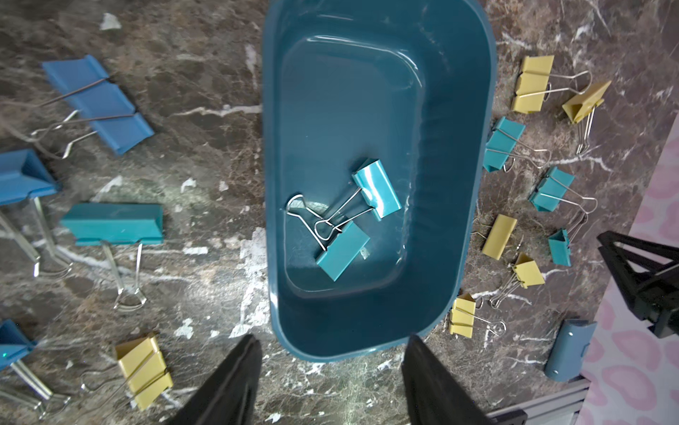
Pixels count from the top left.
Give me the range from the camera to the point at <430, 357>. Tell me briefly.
Close to 81 millimeters.
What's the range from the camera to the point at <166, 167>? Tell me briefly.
The camera is 172 millimeters from the point at <166, 167>.
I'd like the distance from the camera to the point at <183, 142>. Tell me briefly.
Roughly 171 millimeters.
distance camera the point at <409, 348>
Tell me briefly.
Somewhere near 90 millimeters.
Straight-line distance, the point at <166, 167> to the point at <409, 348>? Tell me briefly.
About 191 millimeters.
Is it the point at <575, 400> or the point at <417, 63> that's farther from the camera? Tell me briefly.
My answer is the point at <575, 400>.
